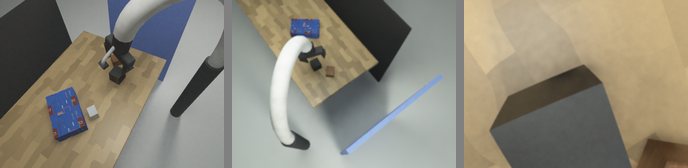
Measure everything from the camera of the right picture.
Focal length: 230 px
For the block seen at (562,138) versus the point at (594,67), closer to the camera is the block seen at (562,138).
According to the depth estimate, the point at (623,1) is 14 centimeters from the camera.
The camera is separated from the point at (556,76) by 15 centimeters.
